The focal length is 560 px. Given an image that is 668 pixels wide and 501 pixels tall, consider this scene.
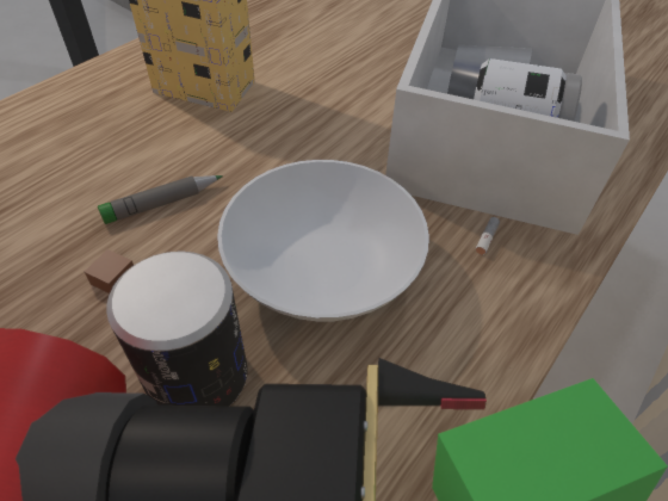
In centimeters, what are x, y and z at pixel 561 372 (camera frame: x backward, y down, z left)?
(-130.2, 29.2, -54.3)

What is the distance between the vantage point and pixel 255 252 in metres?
0.50

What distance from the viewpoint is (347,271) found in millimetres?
499

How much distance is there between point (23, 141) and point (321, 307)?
1.223 ft

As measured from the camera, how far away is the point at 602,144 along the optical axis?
0.46m

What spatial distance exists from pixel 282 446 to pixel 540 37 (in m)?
0.63

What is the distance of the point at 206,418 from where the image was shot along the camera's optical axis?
27.5cm

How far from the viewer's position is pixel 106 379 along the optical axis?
311mm

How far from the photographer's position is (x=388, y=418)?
1.367ft

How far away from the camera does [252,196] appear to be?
505 mm

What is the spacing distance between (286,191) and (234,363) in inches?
7.53

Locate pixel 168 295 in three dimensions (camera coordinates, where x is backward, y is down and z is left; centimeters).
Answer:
(-35.1, 2.7, 10.0)

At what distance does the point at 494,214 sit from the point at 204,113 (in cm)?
34.0

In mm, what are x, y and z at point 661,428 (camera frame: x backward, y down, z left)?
(-985, 327, -599)

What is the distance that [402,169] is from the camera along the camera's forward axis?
0.55 metres

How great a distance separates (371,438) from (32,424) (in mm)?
158

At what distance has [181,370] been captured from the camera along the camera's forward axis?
352mm
